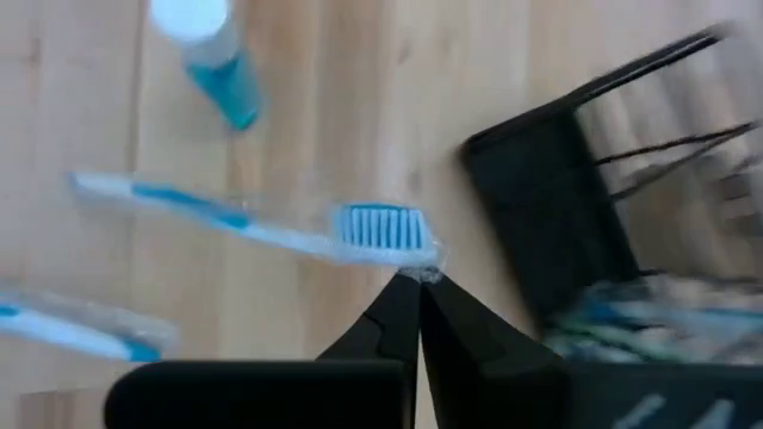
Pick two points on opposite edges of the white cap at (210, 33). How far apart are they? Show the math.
Actual size ≈ 2.1 cm
Edges: (165, 33), (236, 33)
Size in the image = 236 - 165 = 71 px
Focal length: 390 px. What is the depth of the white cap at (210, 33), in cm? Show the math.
Depth = focal length × actual size / size in the image = 390 × 2.1 / 71 = 11.5 cm
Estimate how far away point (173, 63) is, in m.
0.198
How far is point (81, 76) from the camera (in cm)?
18.8
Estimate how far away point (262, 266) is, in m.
0.204
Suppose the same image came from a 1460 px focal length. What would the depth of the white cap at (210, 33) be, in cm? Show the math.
Depth = focal length × actual size / size in the image = 1460 × 2.1 / 71 = 43.2 cm
